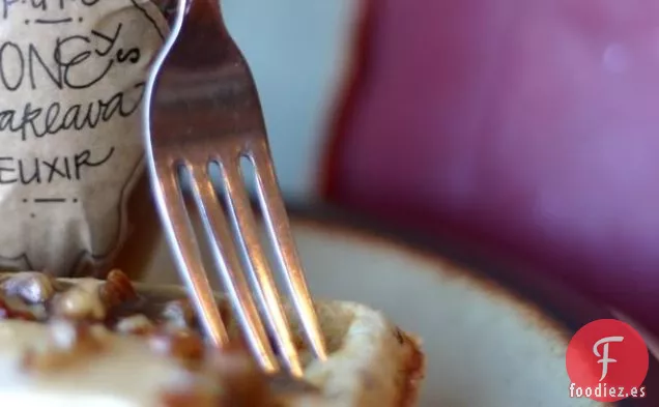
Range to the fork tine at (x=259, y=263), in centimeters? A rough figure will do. Roughly 26 cm
